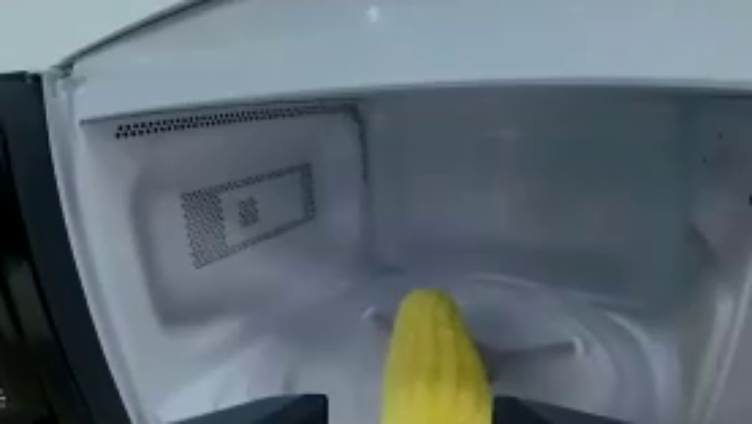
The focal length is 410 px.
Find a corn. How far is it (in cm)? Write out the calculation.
Position in the image: (433, 387)
Edge pixels: (381, 392), (490, 392)
Size in pixels = 490 - 381 = 109 px
Real size ≈ 4.6 cm
Distance from the camera = focal length * real size / size in pixels = 410 * 4.6 / 109 = 17.3 cm
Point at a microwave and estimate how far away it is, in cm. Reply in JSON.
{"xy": [495, 12], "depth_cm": 7.4}
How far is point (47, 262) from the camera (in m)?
0.17
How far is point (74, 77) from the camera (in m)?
0.16
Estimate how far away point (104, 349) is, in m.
0.20
